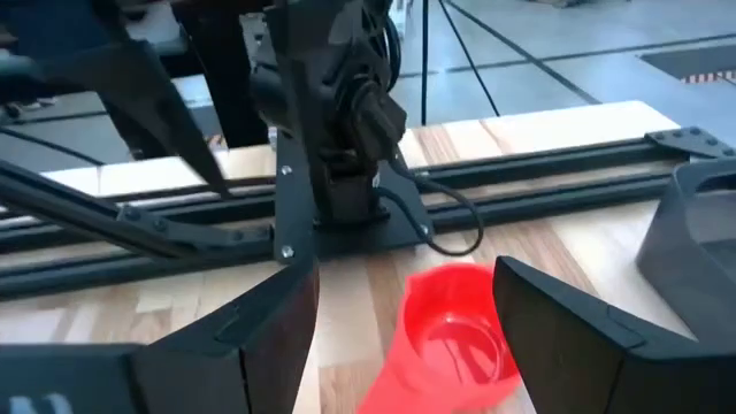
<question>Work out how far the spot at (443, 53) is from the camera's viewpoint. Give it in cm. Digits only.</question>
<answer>280.9</answer>
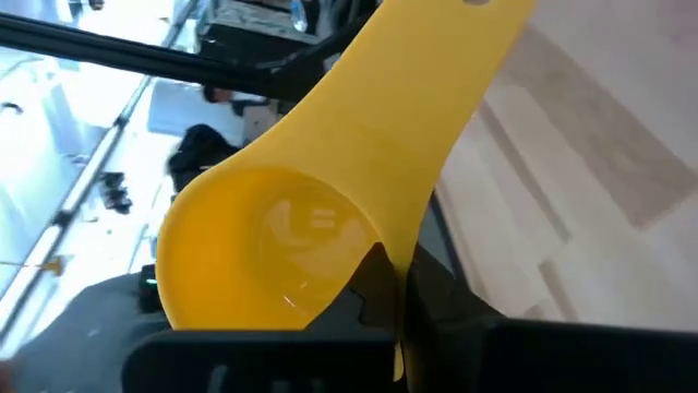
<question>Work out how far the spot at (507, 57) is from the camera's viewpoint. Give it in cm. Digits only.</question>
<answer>38.2</answer>
